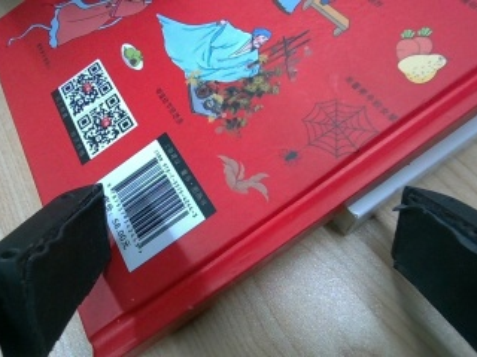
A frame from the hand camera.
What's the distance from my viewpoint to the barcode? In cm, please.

9.0 cm.

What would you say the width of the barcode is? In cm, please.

1.5 cm.

